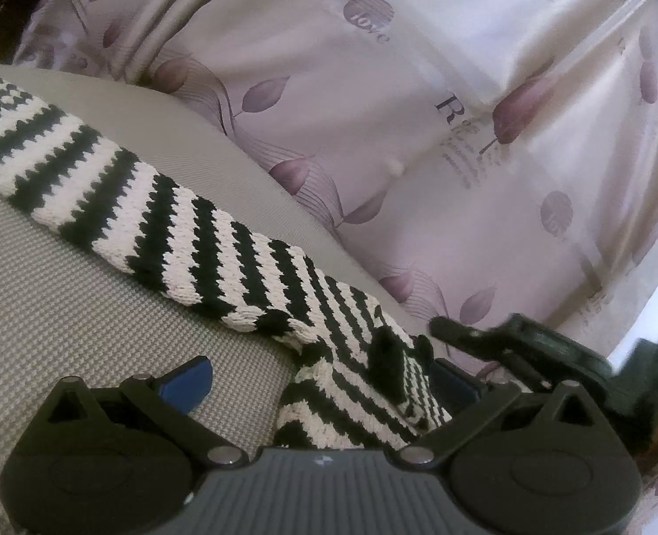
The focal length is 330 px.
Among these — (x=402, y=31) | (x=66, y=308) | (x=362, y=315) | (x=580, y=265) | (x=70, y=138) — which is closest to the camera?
(x=66, y=308)

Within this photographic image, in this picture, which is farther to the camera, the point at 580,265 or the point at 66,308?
the point at 580,265

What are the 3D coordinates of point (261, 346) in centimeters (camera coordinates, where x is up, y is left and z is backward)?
(-5.1, 4.3, -20.5)

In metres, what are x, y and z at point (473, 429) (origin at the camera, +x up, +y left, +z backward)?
(-0.038, -0.035, -0.066)

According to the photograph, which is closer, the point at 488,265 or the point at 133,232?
the point at 133,232

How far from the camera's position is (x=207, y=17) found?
380mm

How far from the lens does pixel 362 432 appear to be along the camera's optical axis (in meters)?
0.201

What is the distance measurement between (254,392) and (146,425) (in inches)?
4.20

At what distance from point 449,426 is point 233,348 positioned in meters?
0.144

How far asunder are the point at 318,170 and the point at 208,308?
1.277ft

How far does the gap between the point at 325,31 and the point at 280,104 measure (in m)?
0.147

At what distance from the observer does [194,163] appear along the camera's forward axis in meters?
0.335

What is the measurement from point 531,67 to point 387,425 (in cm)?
54.5

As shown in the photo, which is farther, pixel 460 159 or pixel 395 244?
pixel 395 244

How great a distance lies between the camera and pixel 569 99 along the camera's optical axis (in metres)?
0.374

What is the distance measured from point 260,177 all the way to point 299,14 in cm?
28.3

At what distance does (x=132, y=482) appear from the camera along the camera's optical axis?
0.043m

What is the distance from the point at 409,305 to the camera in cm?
57.1

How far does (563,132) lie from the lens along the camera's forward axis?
0.415 m

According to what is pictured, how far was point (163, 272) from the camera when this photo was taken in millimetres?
163

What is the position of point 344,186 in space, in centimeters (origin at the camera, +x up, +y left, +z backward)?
(13.0, -2.6, -51.8)

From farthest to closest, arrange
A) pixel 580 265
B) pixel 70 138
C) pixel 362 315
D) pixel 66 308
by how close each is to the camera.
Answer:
pixel 580 265, pixel 362 315, pixel 70 138, pixel 66 308

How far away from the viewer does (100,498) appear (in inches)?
1.43
